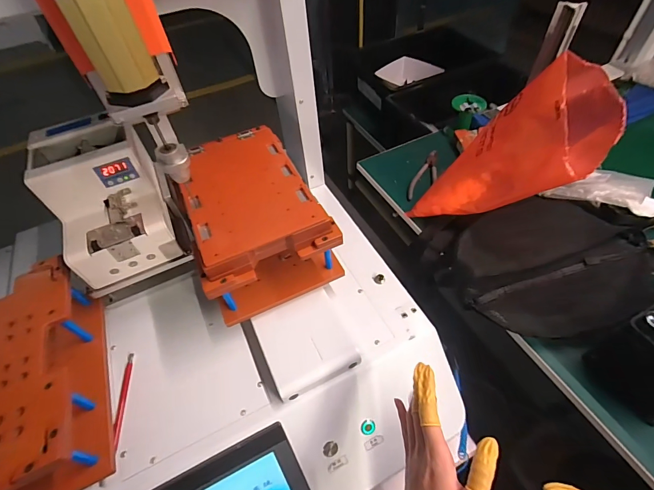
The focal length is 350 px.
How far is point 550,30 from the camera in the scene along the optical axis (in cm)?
60.4

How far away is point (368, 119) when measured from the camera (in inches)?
51.65

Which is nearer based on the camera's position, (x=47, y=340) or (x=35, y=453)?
(x=35, y=453)

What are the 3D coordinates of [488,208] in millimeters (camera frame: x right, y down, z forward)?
(245, -55, 528)

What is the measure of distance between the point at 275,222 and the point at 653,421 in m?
0.52

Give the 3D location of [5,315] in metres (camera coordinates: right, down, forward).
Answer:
(-0.397, 0.087, 0.437)

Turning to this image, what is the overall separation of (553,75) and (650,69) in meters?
0.69

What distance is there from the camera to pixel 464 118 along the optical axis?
75.4cm

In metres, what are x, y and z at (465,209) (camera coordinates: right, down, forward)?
(0.224, -0.057, 0.565)

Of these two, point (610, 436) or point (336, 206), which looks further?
point (336, 206)

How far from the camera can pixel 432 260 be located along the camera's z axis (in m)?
0.60

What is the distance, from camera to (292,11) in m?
0.49

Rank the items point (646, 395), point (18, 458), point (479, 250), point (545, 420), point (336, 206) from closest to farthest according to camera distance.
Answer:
point (18, 458) < point (646, 395) < point (479, 250) < point (336, 206) < point (545, 420)

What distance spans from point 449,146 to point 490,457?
60.4 centimetres

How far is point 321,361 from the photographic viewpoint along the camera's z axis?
47.8 cm

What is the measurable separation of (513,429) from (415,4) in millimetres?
1671

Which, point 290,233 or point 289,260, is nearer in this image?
point 290,233

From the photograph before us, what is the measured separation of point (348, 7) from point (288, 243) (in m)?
1.57

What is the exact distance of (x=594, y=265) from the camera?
20.47 inches

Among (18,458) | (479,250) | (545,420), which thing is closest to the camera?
(18,458)

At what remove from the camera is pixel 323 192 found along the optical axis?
28.67 inches

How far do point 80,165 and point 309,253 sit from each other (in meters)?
0.32

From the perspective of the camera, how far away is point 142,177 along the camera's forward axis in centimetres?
49.0
